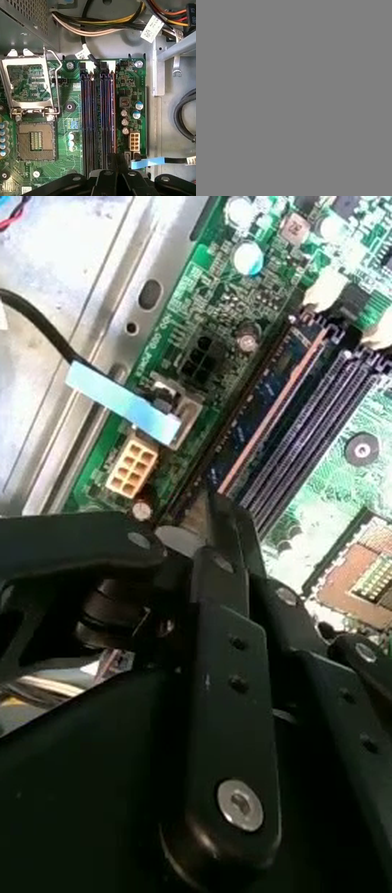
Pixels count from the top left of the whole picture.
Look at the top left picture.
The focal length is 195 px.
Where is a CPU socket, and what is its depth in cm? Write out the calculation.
Location: (36, 142)
Opposite edges: (16, 141), (54, 141)
Apparent size = 54 - 16 = 38 px
Physical size ~ 4.1 cm
Depth = focal length * physical size / apparent size = 195 * 4.1 / 38 = 21.0 cm
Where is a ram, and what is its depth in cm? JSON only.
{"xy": [112, 112], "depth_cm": 19.6}
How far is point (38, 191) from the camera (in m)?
0.090
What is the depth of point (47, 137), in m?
0.207
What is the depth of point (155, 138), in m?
0.221
